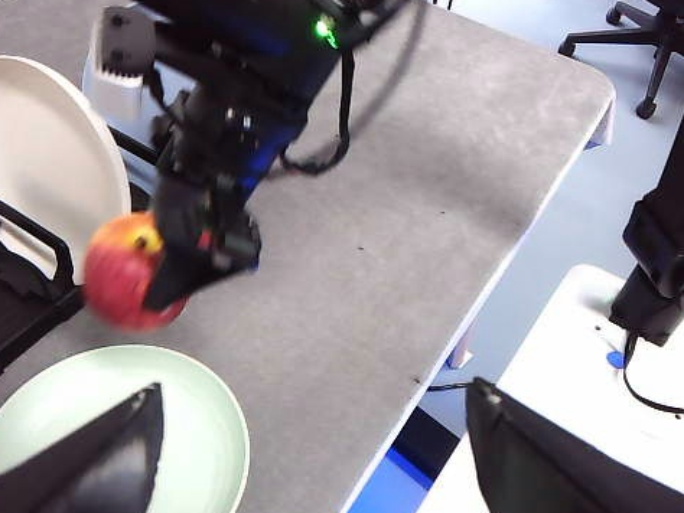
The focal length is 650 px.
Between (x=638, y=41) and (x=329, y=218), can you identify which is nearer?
(x=329, y=218)

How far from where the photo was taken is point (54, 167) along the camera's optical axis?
0.574 m

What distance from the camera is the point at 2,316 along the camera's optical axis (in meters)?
0.576

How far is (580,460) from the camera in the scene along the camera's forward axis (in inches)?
3.78

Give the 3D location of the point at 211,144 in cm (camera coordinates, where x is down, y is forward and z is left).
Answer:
(-5.9, 34.4, 6.9)

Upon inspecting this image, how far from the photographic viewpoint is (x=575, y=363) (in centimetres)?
61.5

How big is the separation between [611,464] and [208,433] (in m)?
0.462

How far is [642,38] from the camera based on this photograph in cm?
230.5

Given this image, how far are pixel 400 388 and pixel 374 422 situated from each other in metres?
0.042

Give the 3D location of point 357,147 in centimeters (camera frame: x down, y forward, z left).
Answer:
(-13.0, 78.7, -1.8)

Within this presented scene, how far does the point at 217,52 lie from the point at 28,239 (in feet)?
1.257

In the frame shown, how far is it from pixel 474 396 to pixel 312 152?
664 mm

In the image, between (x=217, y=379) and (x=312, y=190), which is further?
(x=312, y=190)

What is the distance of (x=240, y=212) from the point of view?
0.373 metres

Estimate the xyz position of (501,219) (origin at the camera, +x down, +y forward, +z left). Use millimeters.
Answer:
(-40, 732, -176)

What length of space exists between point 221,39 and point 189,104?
0.043m

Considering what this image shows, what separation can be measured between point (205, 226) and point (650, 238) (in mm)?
375

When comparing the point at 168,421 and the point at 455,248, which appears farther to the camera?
the point at 455,248

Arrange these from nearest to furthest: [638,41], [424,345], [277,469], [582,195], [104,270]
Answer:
[104,270], [277,469], [424,345], [582,195], [638,41]

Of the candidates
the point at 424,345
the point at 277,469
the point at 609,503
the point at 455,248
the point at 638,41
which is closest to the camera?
the point at 609,503

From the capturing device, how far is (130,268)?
0.376 metres

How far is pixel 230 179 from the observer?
1.176 ft

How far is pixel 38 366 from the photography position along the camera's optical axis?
21.89 inches
